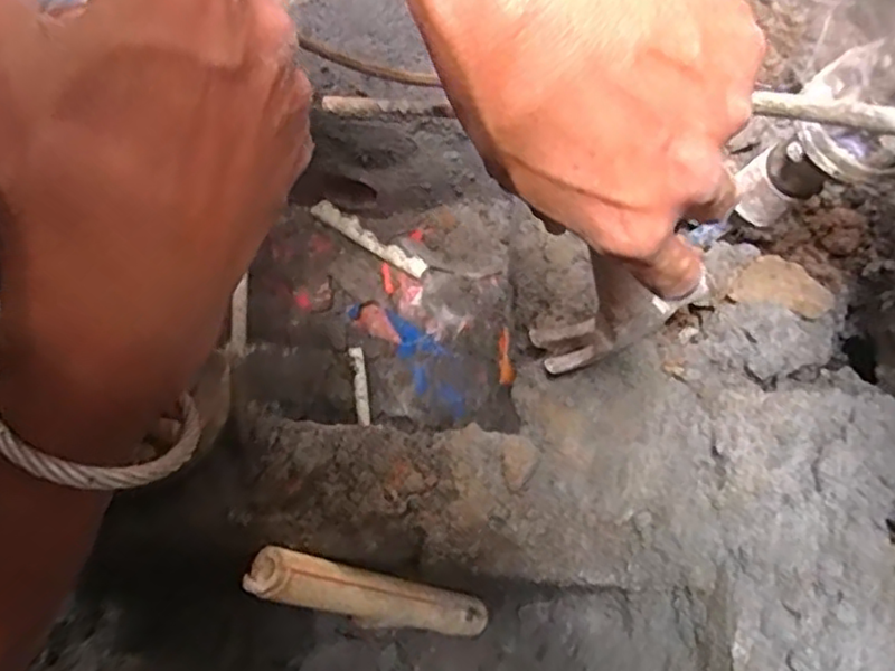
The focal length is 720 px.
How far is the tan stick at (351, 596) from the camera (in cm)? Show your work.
Opposite edges: (250, 567), (485, 627)
True span: about 18.1 cm
Apparent span = sqrt((485 - 250)^2 + (627 - 567)^2) = 243 px
Distance from the camera = focal length * true span / apparent span = 720 * 18.1 / 243 = 53.6 cm
